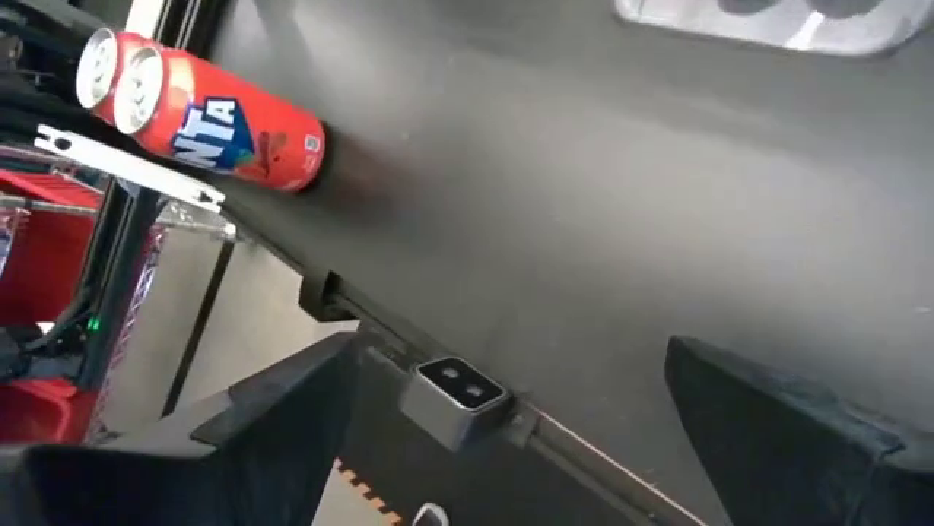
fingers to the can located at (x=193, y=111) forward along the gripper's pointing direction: 20 centimetres
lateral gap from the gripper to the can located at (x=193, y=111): 18 centimetres to the left
